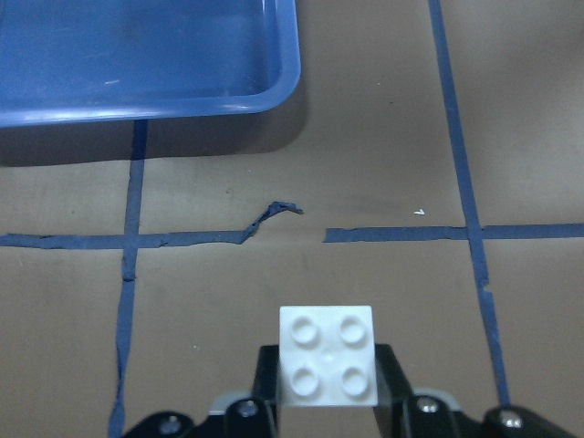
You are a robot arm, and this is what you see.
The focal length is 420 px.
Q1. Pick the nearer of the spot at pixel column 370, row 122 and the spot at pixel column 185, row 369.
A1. The spot at pixel column 185, row 369

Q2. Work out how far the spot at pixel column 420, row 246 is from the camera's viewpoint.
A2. Roughly 11.6 in

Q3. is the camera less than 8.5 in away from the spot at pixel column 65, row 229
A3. Nope

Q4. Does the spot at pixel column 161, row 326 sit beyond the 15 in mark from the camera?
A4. Nope

